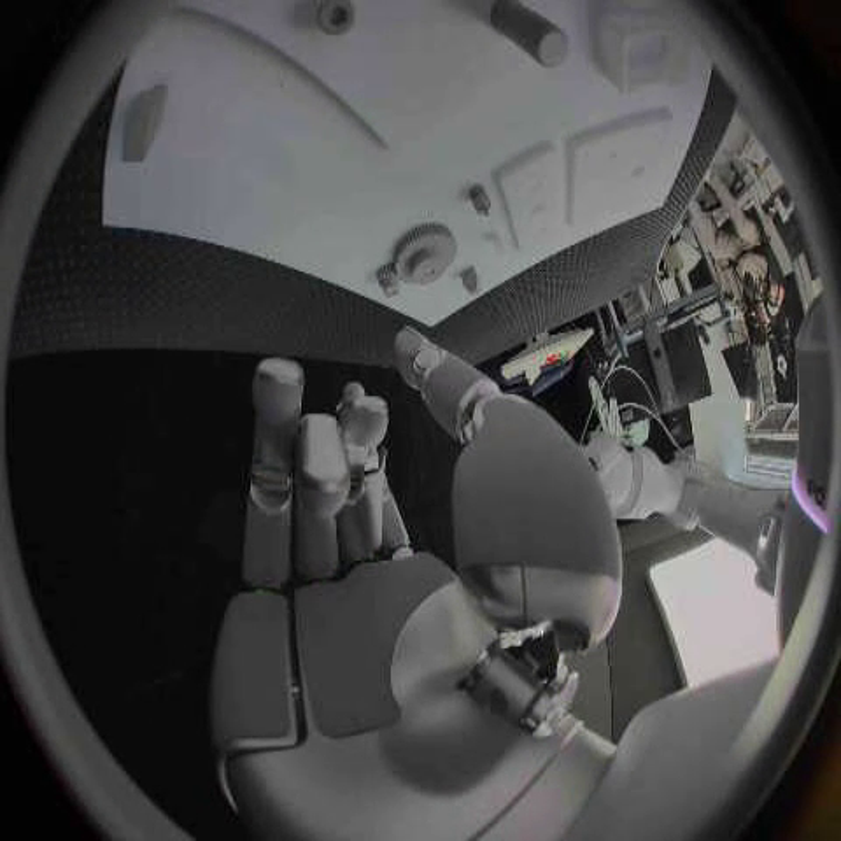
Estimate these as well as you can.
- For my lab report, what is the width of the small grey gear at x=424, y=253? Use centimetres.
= 5.7
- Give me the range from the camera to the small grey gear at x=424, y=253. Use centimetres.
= 18.7
